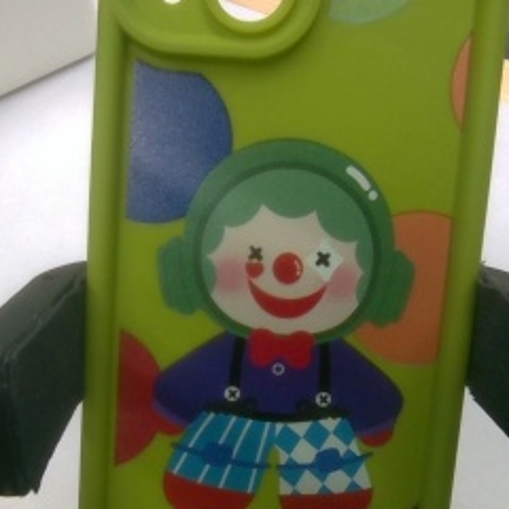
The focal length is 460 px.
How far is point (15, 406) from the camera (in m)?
0.060
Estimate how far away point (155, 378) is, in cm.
8.3
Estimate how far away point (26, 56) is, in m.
0.323
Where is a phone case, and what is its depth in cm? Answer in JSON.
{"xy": [295, 113], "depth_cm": 7.4}
